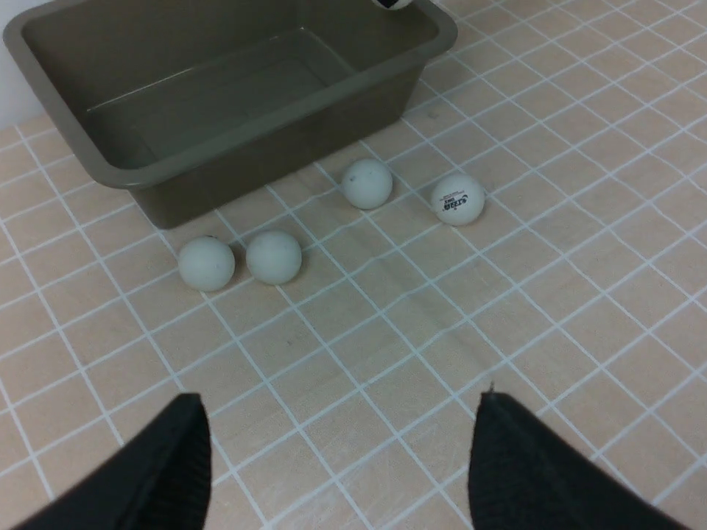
Which is closer: point (247, 326), point (244, 78)?
point (247, 326)
Between point (198, 151) and point (80, 149), how far is it (cm)? Digits only.
7.8
how far apart point (74, 91) and point (226, 74)
[cm] Digits only.
13.7
Point (247, 326) from point (244, 78), distance (cm)? Digits only.
27.3
I need to know: is point (74, 91) nearer the camera than point (596, 52) is? (Y/N)
Y.
Find the distance between point (198, 151) and the camera. [cm] Digits only.
43.9
Quick one: point (226, 74) or point (80, 149), which is farther out from the camera?
point (226, 74)
